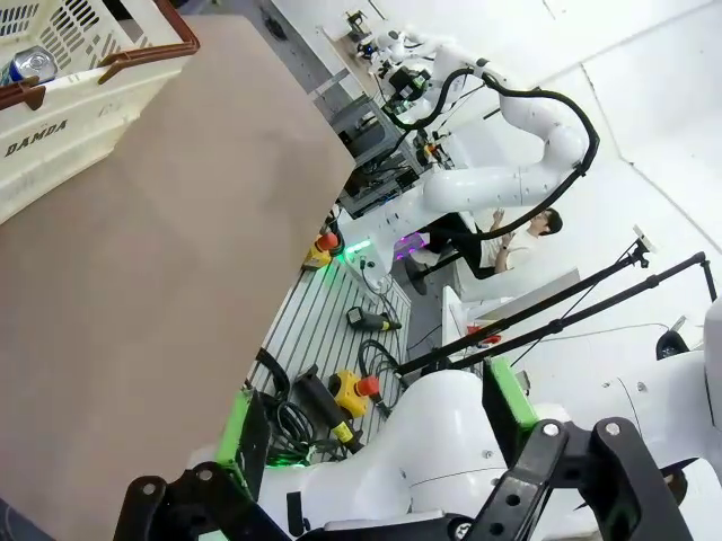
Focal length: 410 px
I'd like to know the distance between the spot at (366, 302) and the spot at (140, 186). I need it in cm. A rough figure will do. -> 76
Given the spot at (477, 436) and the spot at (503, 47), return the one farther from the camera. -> spot at (503, 47)
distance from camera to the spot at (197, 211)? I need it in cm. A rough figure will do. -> 58
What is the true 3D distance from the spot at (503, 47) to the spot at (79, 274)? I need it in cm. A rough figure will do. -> 455
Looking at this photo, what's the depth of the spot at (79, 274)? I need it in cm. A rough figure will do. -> 37
